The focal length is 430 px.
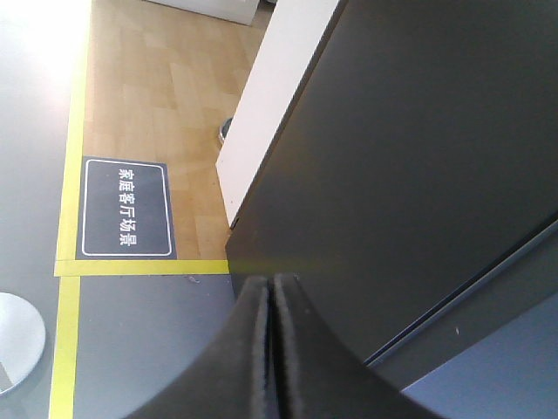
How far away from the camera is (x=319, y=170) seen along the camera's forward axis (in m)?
0.94

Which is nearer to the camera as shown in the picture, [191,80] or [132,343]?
[132,343]

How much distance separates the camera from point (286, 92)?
120.4cm

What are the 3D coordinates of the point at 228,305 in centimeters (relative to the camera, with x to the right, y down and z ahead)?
(-12.8, 36.0, 138.1)

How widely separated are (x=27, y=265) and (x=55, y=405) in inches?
16.24

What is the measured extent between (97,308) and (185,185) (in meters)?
0.58

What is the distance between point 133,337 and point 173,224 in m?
0.42

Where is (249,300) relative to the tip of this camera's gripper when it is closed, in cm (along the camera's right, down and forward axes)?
(-0.4, -0.6, -2.5)

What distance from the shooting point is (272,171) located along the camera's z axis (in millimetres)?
1170

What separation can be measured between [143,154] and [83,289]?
0.61m

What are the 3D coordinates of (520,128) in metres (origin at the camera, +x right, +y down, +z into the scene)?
(0.300, -0.076, 0.518)

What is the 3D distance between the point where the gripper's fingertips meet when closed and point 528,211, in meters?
0.48

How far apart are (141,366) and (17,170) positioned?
0.80 meters

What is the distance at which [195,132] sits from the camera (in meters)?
1.89

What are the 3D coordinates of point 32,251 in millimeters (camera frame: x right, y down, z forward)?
(-703, 176, 1294)

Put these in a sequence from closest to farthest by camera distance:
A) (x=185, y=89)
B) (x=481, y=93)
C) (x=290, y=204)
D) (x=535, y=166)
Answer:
(x=535, y=166)
(x=481, y=93)
(x=290, y=204)
(x=185, y=89)

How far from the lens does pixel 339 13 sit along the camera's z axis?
909mm

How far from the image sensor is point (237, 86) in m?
2.24

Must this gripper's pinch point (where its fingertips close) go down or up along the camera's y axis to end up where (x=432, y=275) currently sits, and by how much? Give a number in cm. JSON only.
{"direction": "down", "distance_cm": 9.1}

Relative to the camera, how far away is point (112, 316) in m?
1.24

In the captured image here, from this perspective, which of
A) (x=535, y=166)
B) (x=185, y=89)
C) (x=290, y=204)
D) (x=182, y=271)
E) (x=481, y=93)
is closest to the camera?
(x=535, y=166)

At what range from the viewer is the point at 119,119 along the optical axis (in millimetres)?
1796

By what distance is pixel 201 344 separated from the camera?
126.8 centimetres

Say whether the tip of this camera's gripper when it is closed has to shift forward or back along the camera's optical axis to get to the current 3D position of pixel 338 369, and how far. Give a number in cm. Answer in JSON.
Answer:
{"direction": "back", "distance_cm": 5.0}

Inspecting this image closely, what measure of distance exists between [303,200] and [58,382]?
76.3 cm

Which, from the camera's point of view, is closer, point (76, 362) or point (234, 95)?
point (76, 362)

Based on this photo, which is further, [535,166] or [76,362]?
[76,362]
